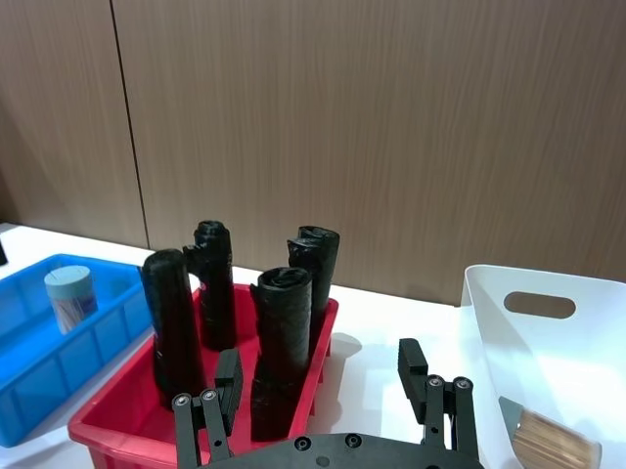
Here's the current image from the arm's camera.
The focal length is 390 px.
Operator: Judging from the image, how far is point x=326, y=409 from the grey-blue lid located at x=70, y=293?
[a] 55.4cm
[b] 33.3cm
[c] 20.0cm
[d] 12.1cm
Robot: [b] 33.3cm
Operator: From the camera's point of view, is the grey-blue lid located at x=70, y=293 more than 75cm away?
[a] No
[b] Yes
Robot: [a] No
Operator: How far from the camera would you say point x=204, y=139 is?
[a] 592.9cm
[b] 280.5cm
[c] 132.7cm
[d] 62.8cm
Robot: [d] 62.8cm
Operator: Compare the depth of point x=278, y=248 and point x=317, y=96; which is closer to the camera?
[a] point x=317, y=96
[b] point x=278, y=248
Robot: [a] point x=317, y=96
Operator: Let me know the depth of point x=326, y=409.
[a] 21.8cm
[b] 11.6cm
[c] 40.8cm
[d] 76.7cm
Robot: [c] 40.8cm
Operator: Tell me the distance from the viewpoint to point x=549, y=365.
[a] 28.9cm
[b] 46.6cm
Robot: [b] 46.6cm
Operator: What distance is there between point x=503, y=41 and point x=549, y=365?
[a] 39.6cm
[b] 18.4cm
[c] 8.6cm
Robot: [a] 39.6cm
